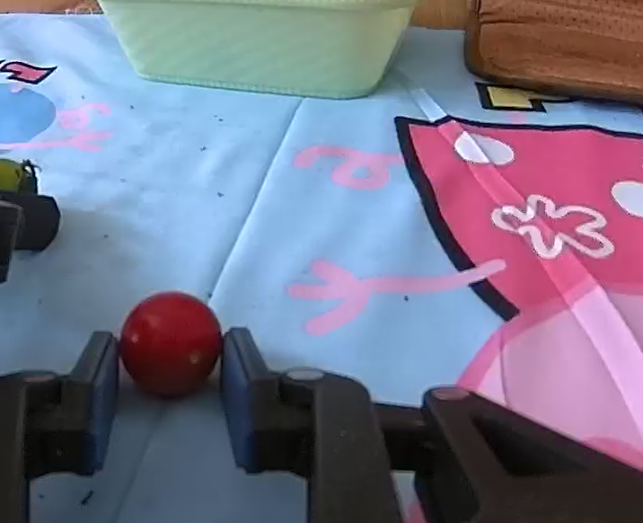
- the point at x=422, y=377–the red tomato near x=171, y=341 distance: 7 cm
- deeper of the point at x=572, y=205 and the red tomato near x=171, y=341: The point at x=572, y=205
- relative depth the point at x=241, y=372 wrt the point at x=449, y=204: -12 cm
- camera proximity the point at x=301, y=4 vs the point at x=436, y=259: The point at x=436, y=259
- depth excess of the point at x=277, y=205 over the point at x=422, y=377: 6 cm
